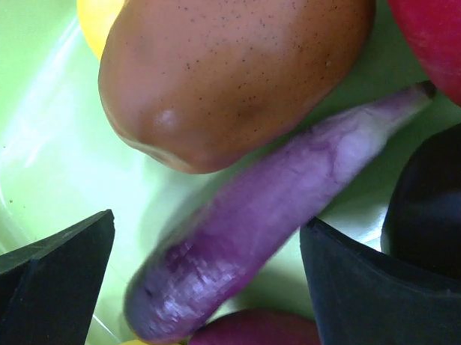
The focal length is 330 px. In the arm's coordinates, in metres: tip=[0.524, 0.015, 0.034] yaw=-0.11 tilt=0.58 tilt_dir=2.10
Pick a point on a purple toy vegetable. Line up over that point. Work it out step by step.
Purple toy vegetable: pixel (203, 265)
Going straight down, the gripper lands at: (204, 218)
Gap right in the picture ≈ 0.010 m
Gap up in the picture ≈ -0.004 m
Picture right, in the arm's axes = (cos(yaw), sin(yaw)) = (cos(-0.11), sin(-0.11)) = (0.994, -0.110)
Picture up, in the arm's axes = (-sin(yaw), cos(yaw)) = (0.110, 0.994)
Move = gap right × picture right + gap up × picture up = 0.010 × (0.994, -0.110) + (-0.004) × (0.110, 0.994) = (0.010, -0.005) m
New position = tip + move = (0.524, 0.015) + (0.010, -0.005) = (0.534, 0.010) m
Length of the move = √(0.010² + (-0.005)²) = 0.011 m
Lined up to begin with (within 0.02 m)? 0.011 < 0.02, so yes
